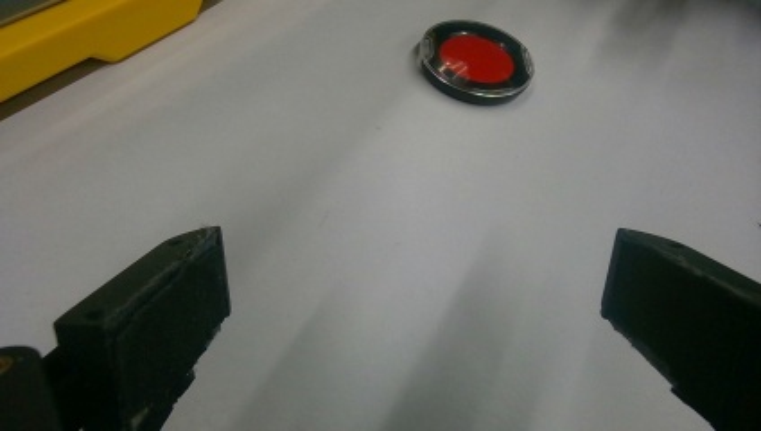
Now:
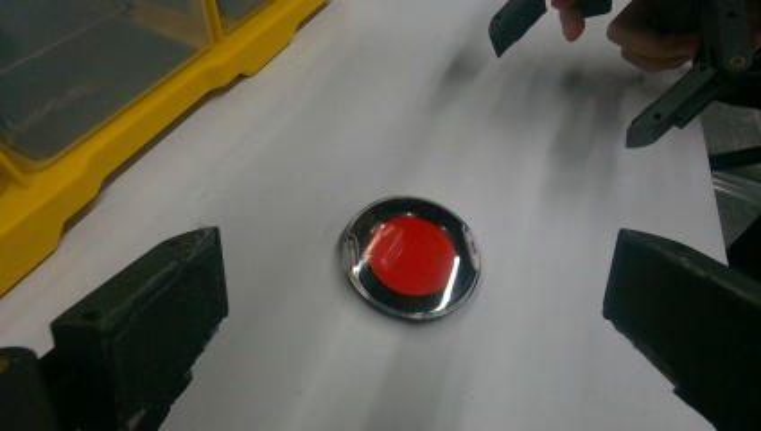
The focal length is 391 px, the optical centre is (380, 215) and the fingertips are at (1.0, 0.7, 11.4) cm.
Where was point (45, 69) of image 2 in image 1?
out of view
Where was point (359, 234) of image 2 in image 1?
[434, 38]
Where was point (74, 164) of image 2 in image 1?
out of view
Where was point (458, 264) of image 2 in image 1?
[515, 69]
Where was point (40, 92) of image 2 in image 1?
out of view
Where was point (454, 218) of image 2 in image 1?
[514, 41]
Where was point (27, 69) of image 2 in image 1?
out of view
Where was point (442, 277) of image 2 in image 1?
[500, 75]
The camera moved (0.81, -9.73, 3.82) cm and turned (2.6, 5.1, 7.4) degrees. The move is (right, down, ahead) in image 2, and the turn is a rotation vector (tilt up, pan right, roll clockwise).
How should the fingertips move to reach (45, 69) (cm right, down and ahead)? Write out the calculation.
Same point in image 1: out of view, so can't triangulate
Depth by eye ≈ 14.3 cm
Right of the camera ≈ -12.4 cm
Down from the camera ≈ -5.4 cm
From the fingertips = (right, down, depth) - fingertips = (-12.4, -5.4, 14.3) - (1.0, 0.7, 11.4) = (-13.4, -6.1, 2.9) cm
Between the fingers? no
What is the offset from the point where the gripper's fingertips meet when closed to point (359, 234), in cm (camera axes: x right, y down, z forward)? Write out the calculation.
Same point in image 1: (434, 38)
Lens distortion: small
With the camera's turn undone = (434, 38) rotated by (-2.6, -5.1, -7.4) degrees = (377, 57)
Disparity in y = 57 - 234 = -177 px
Pixels from centre = 57 - 215 = -158 px
Depth = (focal length · move down - pixels from centre · move ahead) / disparity = (391 · (-9.73) - (-158) · 3.82) / (-177) = (-3804.43 - (-603.56)) / (-177) = -3200.87 / (-177) = 18.1 cm
Right of the camera = (x - centre x) · depth / focal length = (359 - 380) · 18.1 / 391 = -1.0 cm
Down from the camera = (y - centre y) · depth / focal length = (234 - 215) · 18.1 / 391 = 0.9 cm
From the fingertips = (right, down, depth) - fingertips = (-1.0, 0.9, 18.1) - (1.0, 0.7, 11.4) = (-2.0, 0.2, 6.7) cm
Between the fingers? no
